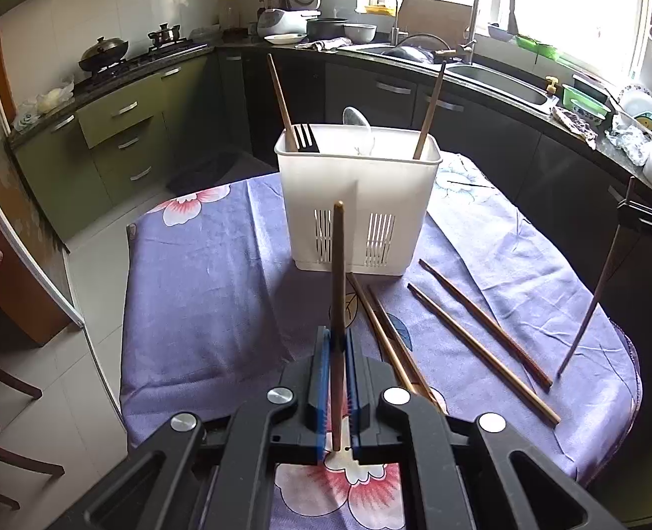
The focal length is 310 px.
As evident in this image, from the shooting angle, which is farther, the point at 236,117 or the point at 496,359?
the point at 236,117

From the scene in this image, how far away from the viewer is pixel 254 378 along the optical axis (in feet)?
0.909

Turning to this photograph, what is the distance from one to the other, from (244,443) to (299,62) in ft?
4.365

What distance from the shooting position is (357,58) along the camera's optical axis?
87.8 cm

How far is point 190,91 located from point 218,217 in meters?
1.484

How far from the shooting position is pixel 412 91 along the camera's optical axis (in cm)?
82.4

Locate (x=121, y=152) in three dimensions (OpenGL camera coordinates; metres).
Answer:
(-1.128, 0.610, -1.331)

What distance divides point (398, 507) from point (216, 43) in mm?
2079

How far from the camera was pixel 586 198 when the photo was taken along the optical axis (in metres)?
0.598

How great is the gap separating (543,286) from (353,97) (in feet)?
3.095

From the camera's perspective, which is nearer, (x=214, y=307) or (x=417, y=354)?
(x=417, y=354)

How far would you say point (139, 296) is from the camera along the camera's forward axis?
33.8 centimetres

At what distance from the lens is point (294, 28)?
118.0 cm

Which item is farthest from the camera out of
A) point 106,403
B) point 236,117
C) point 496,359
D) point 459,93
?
point 236,117

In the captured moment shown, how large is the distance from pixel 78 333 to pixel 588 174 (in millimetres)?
1980

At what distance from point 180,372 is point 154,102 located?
1542mm

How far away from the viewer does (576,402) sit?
0.232 m

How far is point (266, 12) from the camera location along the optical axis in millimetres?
1178

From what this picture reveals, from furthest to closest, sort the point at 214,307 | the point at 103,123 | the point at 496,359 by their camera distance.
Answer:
the point at 103,123 > the point at 214,307 > the point at 496,359

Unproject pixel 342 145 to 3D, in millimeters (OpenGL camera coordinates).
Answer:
(16, 118, -287)

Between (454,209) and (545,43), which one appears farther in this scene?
(545,43)

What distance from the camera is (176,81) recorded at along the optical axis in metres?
1.321

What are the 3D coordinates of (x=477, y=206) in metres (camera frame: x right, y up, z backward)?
(0.245, 0.095, -0.448)
